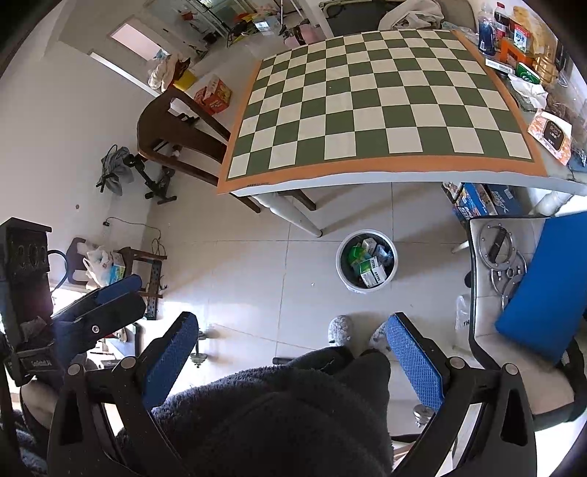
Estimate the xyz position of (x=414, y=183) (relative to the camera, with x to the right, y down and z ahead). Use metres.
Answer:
(0.666, -0.362, 1.073)

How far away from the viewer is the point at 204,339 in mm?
1492

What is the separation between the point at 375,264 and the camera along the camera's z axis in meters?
0.828

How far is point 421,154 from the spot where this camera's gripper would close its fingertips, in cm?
44.4

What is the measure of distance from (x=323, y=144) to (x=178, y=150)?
2394mm

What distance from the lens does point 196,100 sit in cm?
191.1

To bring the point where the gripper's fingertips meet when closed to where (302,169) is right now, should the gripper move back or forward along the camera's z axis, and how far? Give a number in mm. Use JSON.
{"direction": "forward", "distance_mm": 382}

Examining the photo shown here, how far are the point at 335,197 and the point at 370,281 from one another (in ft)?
2.002

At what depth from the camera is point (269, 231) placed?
55.97 inches

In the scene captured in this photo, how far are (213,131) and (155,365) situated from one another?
2412mm

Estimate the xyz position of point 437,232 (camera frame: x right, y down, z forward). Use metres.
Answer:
(0.738, -0.086, 0.974)

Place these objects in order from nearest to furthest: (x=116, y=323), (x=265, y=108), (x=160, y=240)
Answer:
(x=116, y=323) < (x=265, y=108) < (x=160, y=240)

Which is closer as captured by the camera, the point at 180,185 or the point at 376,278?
the point at 376,278

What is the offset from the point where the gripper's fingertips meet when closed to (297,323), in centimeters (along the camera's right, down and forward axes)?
(2.7, 37.7, 108.4)

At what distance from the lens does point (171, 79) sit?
239.6cm

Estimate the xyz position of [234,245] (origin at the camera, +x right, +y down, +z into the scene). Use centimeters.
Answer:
(-39.7, -2.8, 152.4)

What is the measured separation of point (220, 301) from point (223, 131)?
3.606ft

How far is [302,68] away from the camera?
0.612m

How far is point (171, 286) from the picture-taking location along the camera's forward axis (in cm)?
177.2

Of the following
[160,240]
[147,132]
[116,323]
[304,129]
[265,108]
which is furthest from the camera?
[160,240]

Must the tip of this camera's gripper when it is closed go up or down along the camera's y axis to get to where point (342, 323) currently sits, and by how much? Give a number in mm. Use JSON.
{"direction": "down", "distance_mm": 327}

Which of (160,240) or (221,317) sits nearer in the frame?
(221,317)

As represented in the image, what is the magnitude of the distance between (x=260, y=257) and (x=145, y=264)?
1483 millimetres

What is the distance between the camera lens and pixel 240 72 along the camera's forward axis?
215.5 centimetres

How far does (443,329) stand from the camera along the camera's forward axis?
86.9 centimetres

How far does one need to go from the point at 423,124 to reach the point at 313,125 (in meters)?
0.284

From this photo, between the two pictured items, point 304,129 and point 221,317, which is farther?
point 221,317
